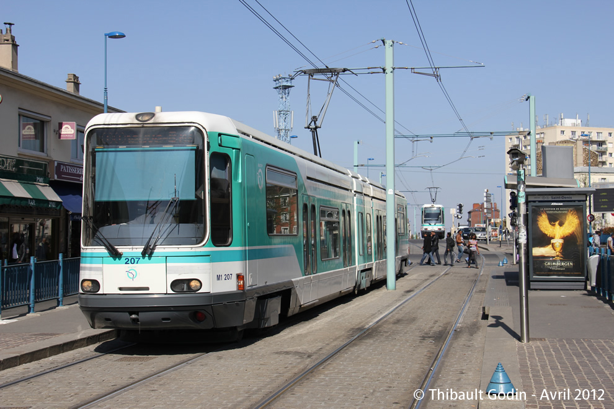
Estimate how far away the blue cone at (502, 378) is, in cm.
607.0
